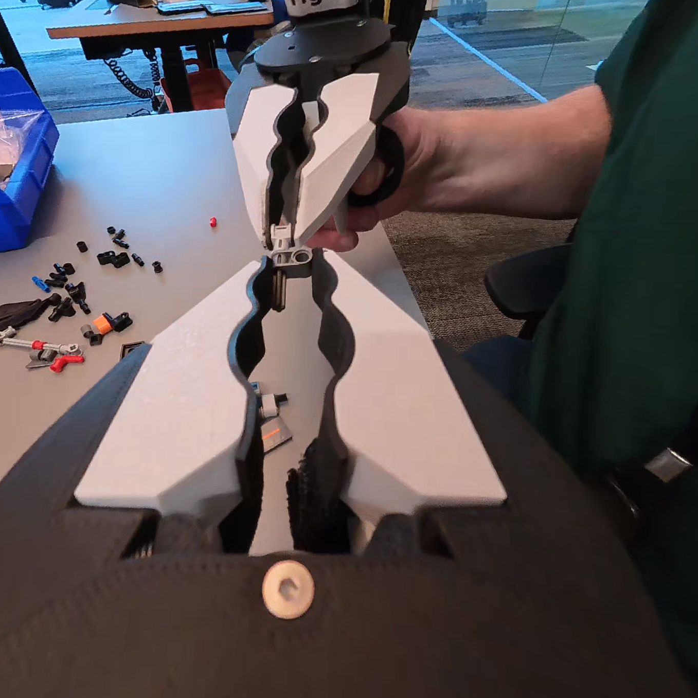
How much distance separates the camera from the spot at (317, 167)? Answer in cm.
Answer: 15.2 centimetres
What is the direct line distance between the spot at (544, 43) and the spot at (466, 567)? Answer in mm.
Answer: 3971 millimetres
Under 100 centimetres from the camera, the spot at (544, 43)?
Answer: No
